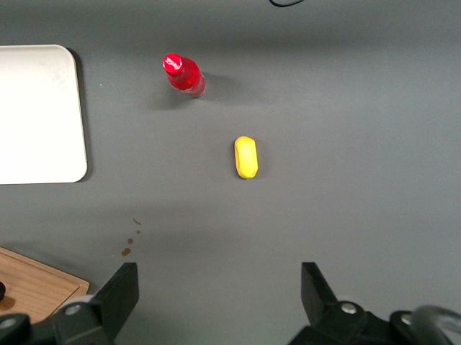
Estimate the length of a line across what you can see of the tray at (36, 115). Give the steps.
True span ≈ 27.1 cm
Opposite edges: (40, 45), (43, 183)
Span in the image = √((43 - 40)² + (183 - 45)²) = 138 px
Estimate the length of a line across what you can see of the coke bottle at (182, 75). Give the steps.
True span ≈ 4.8 cm
Opposite edges: (177, 89), (190, 59)
Span in the image = √((190 - 177)² + (89 - 59)²) = 33 px
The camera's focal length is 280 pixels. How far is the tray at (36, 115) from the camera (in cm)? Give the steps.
Distance = focal length · true span / span in the image = 280 · 27.1 / 138 = 55.0 cm
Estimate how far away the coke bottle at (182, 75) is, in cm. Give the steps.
Distance = focal length · true span / span in the image = 280 · 4.8 / 33 = 40.7 cm
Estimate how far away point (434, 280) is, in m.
0.612
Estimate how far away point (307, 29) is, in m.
0.528
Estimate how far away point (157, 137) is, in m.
0.559
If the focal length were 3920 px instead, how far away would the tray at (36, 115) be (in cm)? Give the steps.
Distance = focal length · true span / span in the image = 3920 · 27.1 / 138 = 769.8 cm
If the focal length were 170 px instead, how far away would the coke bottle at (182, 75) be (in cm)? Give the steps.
Distance = focal length · true span / span in the image = 170 · 4.8 / 33 = 24.7 cm
